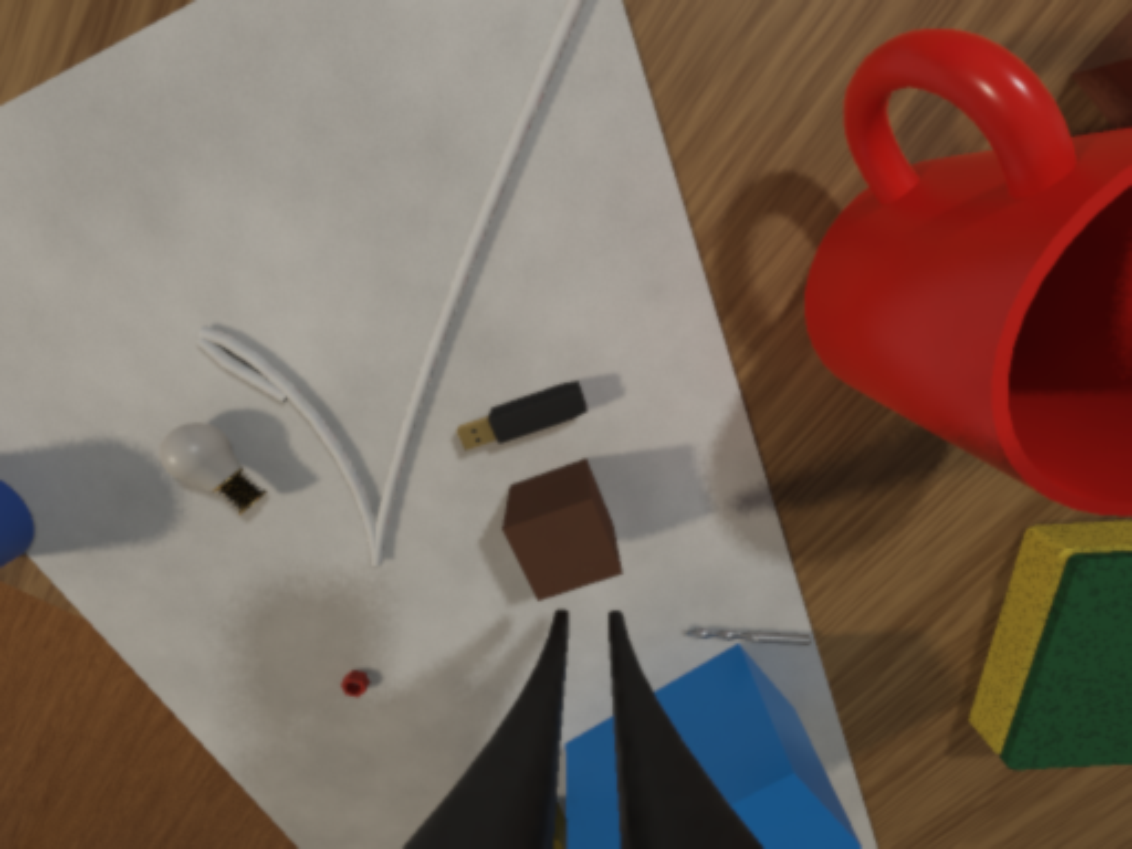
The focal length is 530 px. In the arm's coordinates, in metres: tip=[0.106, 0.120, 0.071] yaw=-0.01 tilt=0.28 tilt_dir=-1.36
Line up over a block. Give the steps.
Block: at (560, 531)
Where the gripper would land: (584, 573)
Gap right in the picture: about -0.008 m
Gap up in the picture: about 0.016 m
Picture right, in the arm's axes = (cos(yaw), sin(yaw)) = (cos(-0.01), sin(-0.01)) = (1.000, -0.010)
Picture up, in the arm's axes = (-sin(yaw), cos(yaw)) = (0.010, 1.000)
Move = gap right * picture right + gap up * picture up = -0.008 * (1.000, -0.010) + 0.016 * (0.010, 1.000) = (-0.008, 0.016) m
Target = tip + move = (0.106, 0.120) + (-0.008, 0.016) = (0.098, 0.136) m
Distance to move = sqrt((-0.008)^2 + 0.016^2) = 0.018 m
Lined up to begin with (within 0.02 m)? 0.018 < 0.02, so yes
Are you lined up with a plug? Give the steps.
Plug: at (525, 416)
Where the gripper would land: (584, 573)
Gap right in the picture: about -0.018 m
Gap up in the picture: about 0.049 m
Picture right, in the arm's axes = (cos(yaw), sin(yaw)) = (cos(-0.01), sin(-0.01)) = (1.000, -0.010)
Picture up, in the arm's axes = (-sin(yaw), cos(yaw)) = (0.010, 1.000)
Move = gap right * picture right + gap up * picture up = -0.018 * (1.000, -0.010) + 0.049 * (0.010, 1.000) = (-0.018, 0.049) m
Target = tip + move = (0.106, 0.120) + (-0.018, 0.049) = (0.088, 0.169) m
Distance to move = sqrt((-0.018)^2 + 0.049^2) = 0.052 m
Lined up (within 0.02 m)? 0.052 >= 0.02, so no
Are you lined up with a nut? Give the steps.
Nut: at (354, 684)
Where the gripper would land: (584, 573)
Gap right in the picture: about -0.098 m
Gap up in the picture: about -0.078 m
Picture right, in the arm's axes = (cos(yaw), sin(yaw)) = (cos(-0.01), sin(-0.01)) = (1.000, -0.010)
Picture up, in the arm's axes = (-sin(yaw), cos(yaw)) = (0.010, 1.000)
Move = gap right * picture right + gap up * picture up = -0.098 * (1.000, -0.010) + (-0.078) * (0.010, 1.000) = (-0.099, -0.077) m
Target = tip + move = (0.106, 0.120) + (-0.099, -0.077) = (0.007, 0.043) m
Distance to move = sqrt((-0.099)^2 + (-0.077)^2) = 0.125 m
Lined up (within 0.02 m)? 0.125 >= 0.02, so no
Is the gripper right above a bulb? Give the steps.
Bulb: at (208, 463)
Where the gripper would land: (584, 573)
Gap right in the picture: about -0.122 m
Gap up in the picture: about 0.036 m
Picture right, in the arm's axes = (cos(yaw), sin(yaw)) = (cos(-0.01), sin(-0.01)) = (1.000, -0.010)
Picture up, in the arm's axes = (-sin(yaw), cos(yaw)) = (0.010, 1.000)
Move = gap right * picture right + gap up * picture up = -0.122 * (1.000, -0.010) + 0.036 * (0.010, 1.000) = (-0.122, 0.037) m
Target = tip + move = (0.106, 0.120) + (-0.122, 0.037) = (-0.016, 0.157) m
Distance to move = sqrt((-0.122)^2 + 0.037^2) = 0.127 m
Lined up (within 0.02 m)? 0.127 >= 0.02, so no
